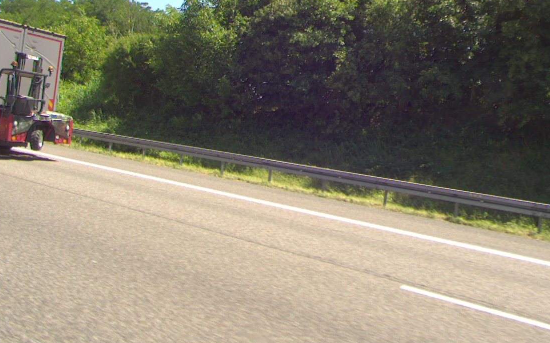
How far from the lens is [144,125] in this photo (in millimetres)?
24648

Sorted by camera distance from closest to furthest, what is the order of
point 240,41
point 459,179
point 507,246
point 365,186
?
1. point 507,246
2. point 365,186
3. point 459,179
4. point 240,41

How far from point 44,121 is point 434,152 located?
42.8 ft

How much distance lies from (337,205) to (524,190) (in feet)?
22.1

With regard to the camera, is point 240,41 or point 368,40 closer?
point 368,40

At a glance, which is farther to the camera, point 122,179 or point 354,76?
point 354,76

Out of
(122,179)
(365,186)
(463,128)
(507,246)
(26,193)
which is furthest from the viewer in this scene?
(463,128)

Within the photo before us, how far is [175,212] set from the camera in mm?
8752

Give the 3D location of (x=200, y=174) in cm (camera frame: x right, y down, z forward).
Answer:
(-243, 9, 1626)

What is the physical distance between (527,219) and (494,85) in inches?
330

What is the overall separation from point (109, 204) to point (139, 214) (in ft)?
3.05

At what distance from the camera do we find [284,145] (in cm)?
2049

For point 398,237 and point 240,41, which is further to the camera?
point 240,41

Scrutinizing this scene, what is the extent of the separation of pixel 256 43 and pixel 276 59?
1639 millimetres

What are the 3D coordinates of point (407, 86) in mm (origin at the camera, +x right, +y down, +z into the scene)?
(5038, -3081, 18256)

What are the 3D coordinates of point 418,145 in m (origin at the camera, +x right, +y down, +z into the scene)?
(5.63, -0.97, 18.93)

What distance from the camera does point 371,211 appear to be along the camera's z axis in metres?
12.4

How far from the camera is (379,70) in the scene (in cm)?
2211

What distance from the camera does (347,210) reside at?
38.8 feet

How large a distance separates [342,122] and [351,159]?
276 centimetres

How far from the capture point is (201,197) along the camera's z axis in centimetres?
1101

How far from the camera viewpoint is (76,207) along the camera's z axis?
316 inches

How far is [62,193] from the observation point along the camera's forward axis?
9271 mm
